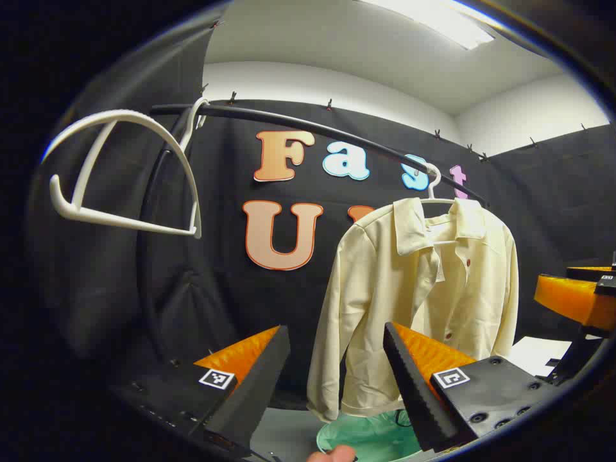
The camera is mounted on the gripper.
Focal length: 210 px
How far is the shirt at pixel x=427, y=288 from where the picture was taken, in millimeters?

300 millimeters

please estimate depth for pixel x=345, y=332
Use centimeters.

38.6 centimeters

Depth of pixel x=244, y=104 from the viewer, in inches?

36.7 inches

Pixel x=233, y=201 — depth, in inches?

32.8 inches

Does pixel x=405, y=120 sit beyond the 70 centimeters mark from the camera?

yes

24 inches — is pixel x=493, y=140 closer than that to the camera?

no

